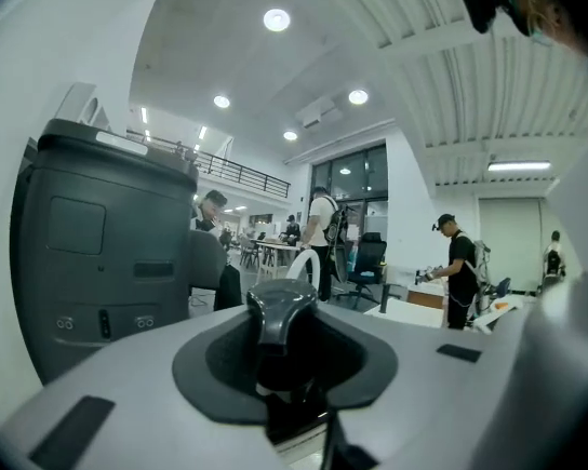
What's the camera's distance to the spot at (179, 88) (feet)? Spell it out.
nine feet
Distance of the spot at (202, 137) from the lens (feet)? Spell it out.
fifteen feet
Of the spot at (427, 255) and the spot at (171, 241), which lies nearer to the camera?
the spot at (171, 241)
From this vantage point, how far off is the spot at (334, 178) (feet)? Spell it out.
twenty feet
How much farther from the viewer is the spot at (424, 211) than the spot at (210, 207) (feet)? Spell it out.
eight feet
